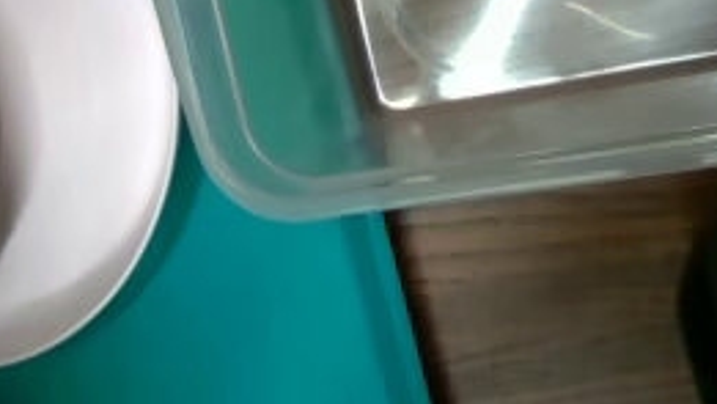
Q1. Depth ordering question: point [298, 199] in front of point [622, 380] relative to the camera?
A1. yes

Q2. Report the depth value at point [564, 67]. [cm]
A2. Its depth is about 25 cm.

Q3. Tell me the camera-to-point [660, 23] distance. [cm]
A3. Somewhere near 24 cm.

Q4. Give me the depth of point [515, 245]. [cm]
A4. That's 26 cm.

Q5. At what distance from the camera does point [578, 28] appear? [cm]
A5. That's 25 cm.

